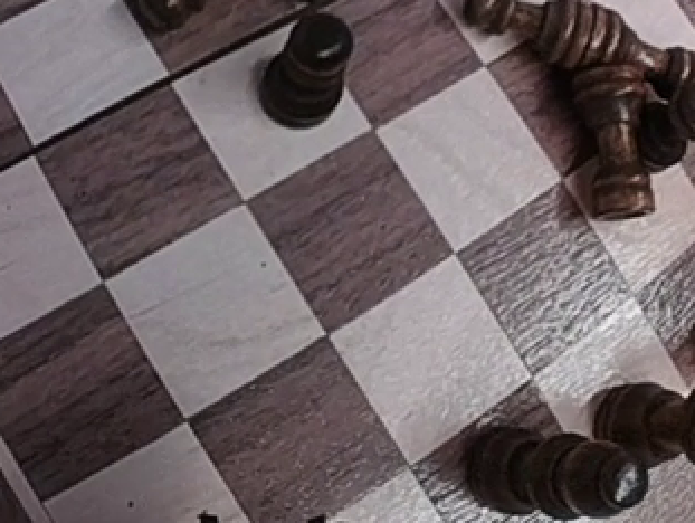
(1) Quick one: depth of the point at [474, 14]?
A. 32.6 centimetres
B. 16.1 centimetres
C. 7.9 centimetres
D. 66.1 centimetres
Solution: B
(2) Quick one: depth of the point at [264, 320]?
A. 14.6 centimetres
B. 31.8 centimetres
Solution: A
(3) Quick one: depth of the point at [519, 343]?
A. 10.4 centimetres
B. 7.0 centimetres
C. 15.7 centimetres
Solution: C
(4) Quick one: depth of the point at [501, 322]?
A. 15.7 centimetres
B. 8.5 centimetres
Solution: A
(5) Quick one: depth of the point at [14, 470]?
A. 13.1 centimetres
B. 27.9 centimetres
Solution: A
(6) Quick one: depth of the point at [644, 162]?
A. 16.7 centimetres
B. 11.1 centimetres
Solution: A
